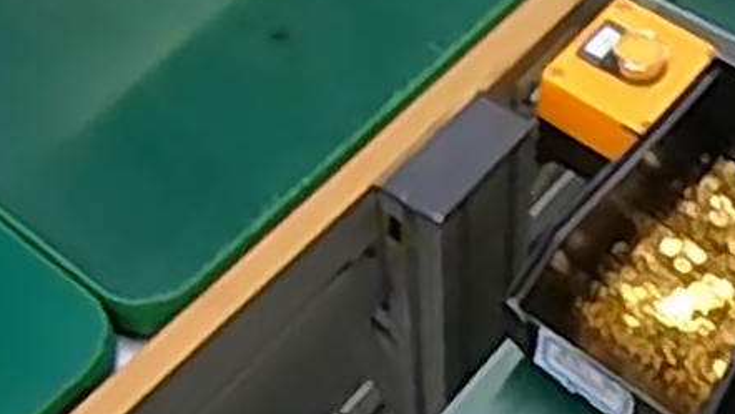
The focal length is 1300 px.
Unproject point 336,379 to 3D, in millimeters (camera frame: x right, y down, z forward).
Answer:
(-22, 128, 976)

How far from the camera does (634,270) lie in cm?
62.3

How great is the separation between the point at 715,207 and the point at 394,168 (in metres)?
0.161

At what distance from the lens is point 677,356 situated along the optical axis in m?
0.598

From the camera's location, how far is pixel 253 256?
0.614 m

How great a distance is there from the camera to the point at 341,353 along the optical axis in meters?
0.972

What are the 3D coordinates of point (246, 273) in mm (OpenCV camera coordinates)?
(-56, 31, 612)

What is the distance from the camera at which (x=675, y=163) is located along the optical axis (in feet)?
2.170

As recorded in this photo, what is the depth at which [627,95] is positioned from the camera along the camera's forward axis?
0.667 meters

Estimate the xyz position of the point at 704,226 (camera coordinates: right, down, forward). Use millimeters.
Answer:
(166, 10, 637)

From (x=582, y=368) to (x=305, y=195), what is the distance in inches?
6.30

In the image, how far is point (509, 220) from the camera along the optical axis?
681 millimetres

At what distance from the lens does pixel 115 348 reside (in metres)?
0.605

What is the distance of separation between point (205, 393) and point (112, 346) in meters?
0.050

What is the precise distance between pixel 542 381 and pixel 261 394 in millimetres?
149

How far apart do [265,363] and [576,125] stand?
0.200 meters

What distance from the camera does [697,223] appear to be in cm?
63.8
